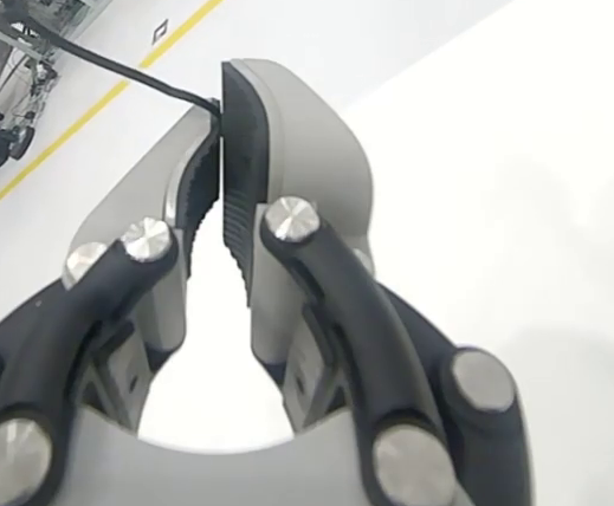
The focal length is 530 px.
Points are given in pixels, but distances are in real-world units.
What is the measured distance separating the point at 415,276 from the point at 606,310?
3.08 inches

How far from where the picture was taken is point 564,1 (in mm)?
264

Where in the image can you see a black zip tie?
[112, 67]

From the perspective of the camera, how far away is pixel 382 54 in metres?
1.33

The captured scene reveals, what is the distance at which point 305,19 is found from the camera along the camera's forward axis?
1614 mm

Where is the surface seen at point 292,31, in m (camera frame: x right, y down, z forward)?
(-0.042, -0.728, 1.645)

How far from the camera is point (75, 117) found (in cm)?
291.8

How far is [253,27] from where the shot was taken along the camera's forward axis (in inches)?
71.93

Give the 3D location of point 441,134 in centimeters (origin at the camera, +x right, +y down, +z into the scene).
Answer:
(7.2, -6.6, 29.4)

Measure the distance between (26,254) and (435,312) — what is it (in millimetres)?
2872

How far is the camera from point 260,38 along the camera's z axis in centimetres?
177.3

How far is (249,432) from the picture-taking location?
0.33 meters

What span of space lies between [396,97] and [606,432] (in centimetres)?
18.3

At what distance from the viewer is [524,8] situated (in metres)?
0.28
